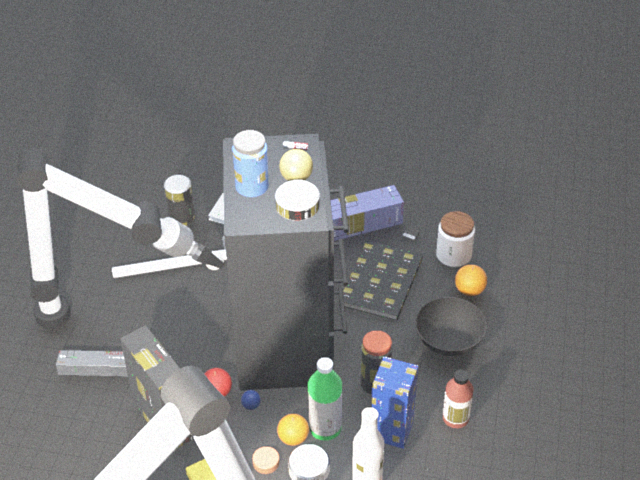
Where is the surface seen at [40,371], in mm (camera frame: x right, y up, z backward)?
(-624, -293, -2530)

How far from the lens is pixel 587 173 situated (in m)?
2.982

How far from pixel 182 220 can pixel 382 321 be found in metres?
0.581

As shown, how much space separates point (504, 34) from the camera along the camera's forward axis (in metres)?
3.429

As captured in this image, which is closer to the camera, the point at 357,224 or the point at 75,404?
the point at 75,404

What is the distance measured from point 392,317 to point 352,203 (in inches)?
13.02

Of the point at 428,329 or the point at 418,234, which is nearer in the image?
the point at 428,329

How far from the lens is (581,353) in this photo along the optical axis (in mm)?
2554

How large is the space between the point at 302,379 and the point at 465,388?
0.365 meters

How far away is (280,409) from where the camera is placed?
245.1 centimetres

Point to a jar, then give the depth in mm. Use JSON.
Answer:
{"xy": [250, 163], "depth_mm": 2157}

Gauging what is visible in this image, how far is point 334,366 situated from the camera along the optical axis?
2.533 metres

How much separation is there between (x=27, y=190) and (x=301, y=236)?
1.949 feet

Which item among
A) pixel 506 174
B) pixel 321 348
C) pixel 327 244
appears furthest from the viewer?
pixel 506 174

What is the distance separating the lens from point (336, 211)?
2779 mm

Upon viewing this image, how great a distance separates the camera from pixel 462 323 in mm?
2602

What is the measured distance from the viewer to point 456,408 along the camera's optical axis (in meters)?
2.364

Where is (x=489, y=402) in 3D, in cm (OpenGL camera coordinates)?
(36.8, -35.2, -246.0)
